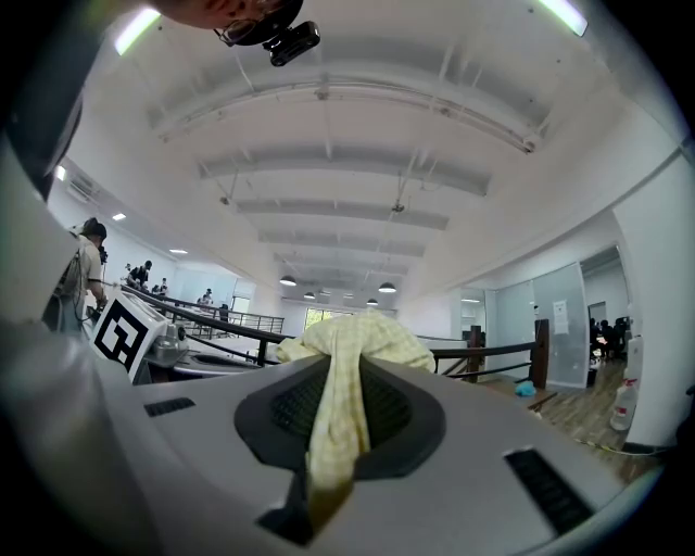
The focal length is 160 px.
cloth pixel:
<345, 357>
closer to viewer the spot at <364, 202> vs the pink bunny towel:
not in view
the spot at <462, 162> range from camera:
6 ft
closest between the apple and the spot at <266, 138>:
no apple in this image
distance the spot at <496, 336> to the spot at <377, 391>:
18 ft
